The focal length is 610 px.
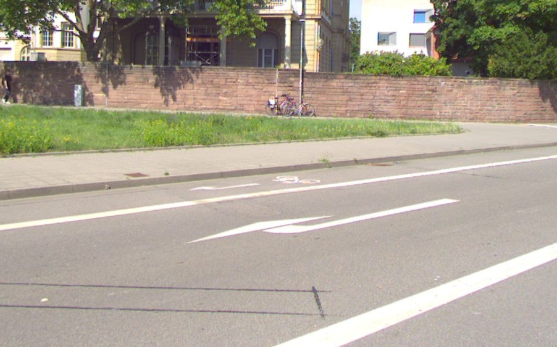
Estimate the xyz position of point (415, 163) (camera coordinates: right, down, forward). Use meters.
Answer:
(3.08, -0.25, 14.42)

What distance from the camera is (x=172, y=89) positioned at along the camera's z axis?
103ft

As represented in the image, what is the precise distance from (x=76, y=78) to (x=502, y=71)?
26.8 metres

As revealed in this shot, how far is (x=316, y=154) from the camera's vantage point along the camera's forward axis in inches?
562

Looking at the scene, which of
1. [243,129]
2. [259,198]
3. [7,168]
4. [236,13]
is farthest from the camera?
[236,13]

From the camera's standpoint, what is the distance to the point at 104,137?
14.2 meters

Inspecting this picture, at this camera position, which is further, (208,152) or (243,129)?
(243,129)

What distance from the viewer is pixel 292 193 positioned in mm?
9583

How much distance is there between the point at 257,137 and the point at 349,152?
2513mm

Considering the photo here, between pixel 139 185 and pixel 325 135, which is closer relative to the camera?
pixel 139 185

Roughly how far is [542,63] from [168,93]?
779 inches

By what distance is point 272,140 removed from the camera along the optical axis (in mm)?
16215

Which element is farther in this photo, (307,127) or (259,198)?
(307,127)

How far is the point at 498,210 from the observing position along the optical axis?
342 inches

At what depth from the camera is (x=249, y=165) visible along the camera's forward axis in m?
11.9

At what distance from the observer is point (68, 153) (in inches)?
471

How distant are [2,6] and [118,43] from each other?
1780cm

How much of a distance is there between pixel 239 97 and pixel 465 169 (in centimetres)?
1870

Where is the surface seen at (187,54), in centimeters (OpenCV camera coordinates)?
(-672, -842, 4421)

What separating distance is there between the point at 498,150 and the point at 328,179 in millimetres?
8886

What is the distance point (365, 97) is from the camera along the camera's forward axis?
3107 centimetres

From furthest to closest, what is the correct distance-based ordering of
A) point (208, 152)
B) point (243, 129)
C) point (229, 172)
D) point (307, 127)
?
point (307, 127)
point (243, 129)
point (208, 152)
point (229, 172)

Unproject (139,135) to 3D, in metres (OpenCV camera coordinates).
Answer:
(-3.19, -0.83, 13.86)
